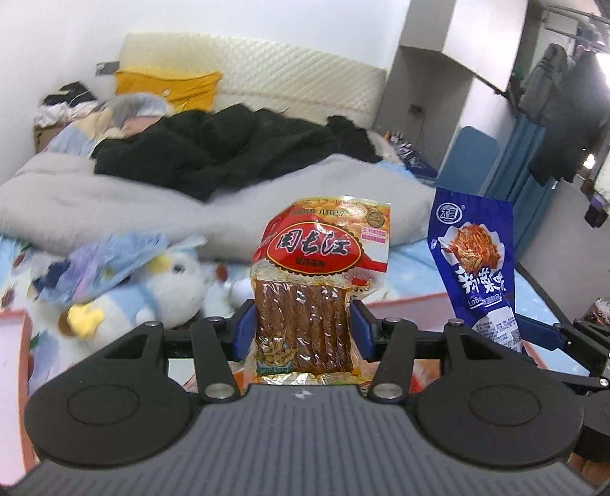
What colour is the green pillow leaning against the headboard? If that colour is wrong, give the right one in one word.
Yellow
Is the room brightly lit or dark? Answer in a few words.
Brightly lit
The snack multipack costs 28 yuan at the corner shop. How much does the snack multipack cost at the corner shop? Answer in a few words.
28 yuan
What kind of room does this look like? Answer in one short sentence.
It looks like a bedroom with an unmade bed.
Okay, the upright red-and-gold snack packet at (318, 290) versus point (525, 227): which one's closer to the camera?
The upright red-and-gold snack packet at (318, 290), it seems.
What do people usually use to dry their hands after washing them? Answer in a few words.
A towel
